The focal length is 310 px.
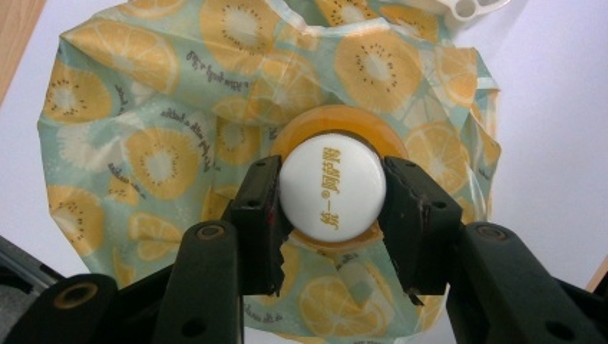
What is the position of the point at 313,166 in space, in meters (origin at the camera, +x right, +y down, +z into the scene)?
(0.003, -0.002, 0.091)

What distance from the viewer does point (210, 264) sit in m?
0.062

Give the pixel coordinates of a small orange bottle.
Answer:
(337,129)

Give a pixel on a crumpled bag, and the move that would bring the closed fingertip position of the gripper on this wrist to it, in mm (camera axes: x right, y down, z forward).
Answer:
[158, 136], offset (-97, -29, 74)

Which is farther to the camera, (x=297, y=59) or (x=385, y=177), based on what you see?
(x=297, y=59)

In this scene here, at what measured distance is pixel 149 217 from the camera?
21.1 centimetres

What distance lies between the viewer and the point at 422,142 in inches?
7.00

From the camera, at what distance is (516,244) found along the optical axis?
65mm

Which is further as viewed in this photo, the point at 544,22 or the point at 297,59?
the point at 544,22

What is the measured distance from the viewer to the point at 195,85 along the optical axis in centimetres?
17.0

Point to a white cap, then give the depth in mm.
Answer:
(330, 185), 91 mm

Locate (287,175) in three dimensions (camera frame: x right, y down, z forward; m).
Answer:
(-0.005, 0.001, 0.093)

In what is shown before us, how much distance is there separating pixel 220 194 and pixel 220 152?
3.2 cm

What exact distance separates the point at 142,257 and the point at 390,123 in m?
0.186

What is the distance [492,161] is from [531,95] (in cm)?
7.8

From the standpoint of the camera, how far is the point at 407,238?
3.17 inches

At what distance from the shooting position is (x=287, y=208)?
95 mm

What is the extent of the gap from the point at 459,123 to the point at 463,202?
55 mm

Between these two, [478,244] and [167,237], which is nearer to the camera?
[478,244]

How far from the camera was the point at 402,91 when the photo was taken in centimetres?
17.2
